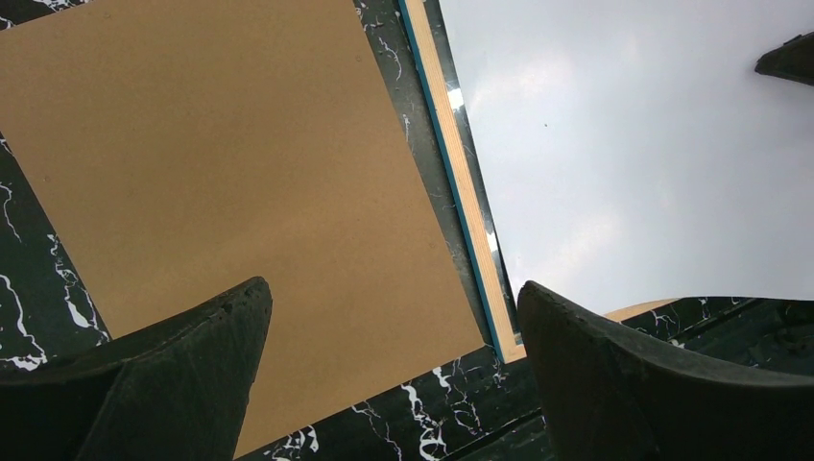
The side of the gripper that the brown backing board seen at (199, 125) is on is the left.
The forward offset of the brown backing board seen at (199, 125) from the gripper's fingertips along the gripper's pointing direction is 21.2 cm.
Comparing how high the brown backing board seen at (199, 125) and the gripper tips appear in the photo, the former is higher.
